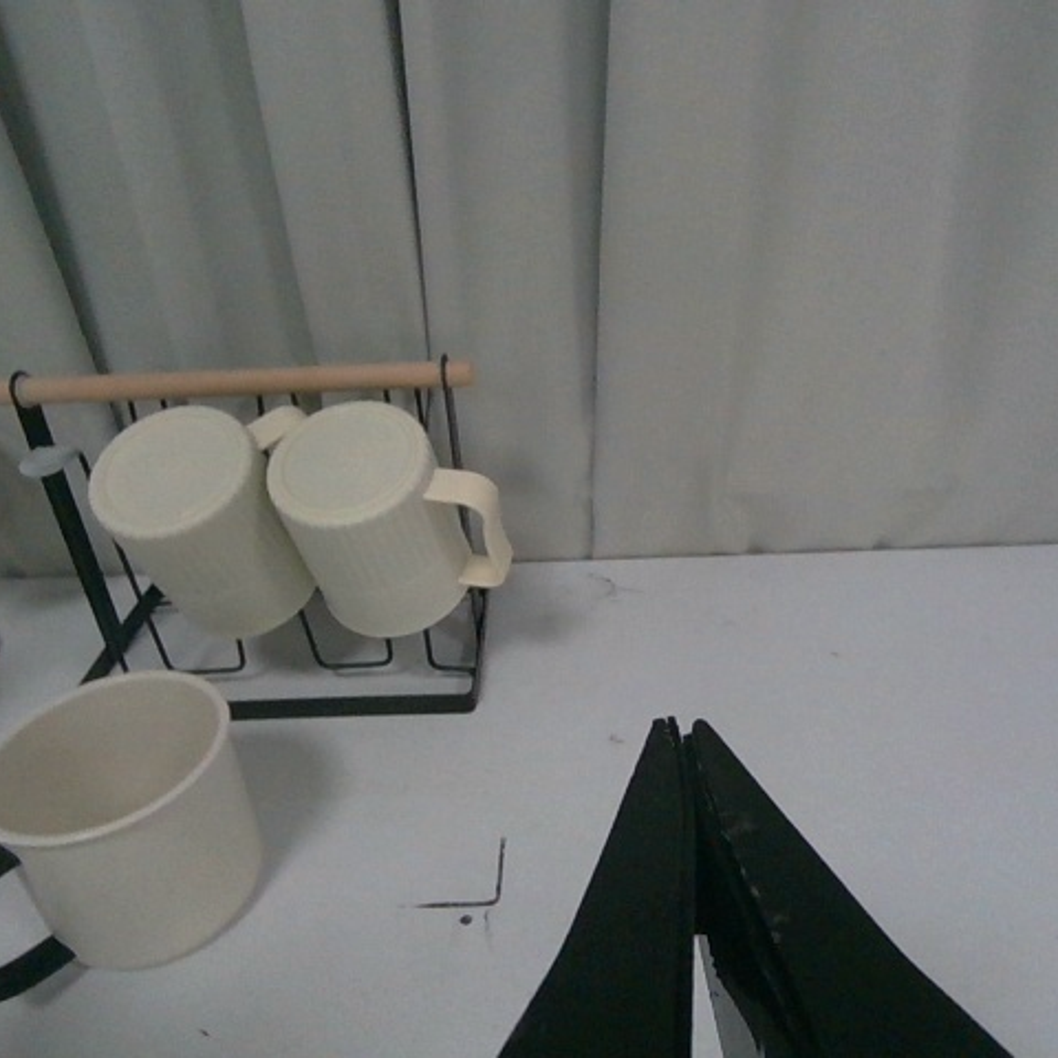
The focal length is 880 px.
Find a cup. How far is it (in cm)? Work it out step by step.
Pixel: (115, 799)
Edges: (48, 710), (107, 965)
Apparent span = sqrt((107 - 48)^2 + (965 - 710)^2) = 262 px
True span ≈ 10.6 cm
Depth = focal length * true span / apparent span = 880 * 10.6 / 262 = 35.6 cm
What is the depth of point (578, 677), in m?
0.508
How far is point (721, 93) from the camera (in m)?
0.423
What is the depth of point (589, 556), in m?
0.613
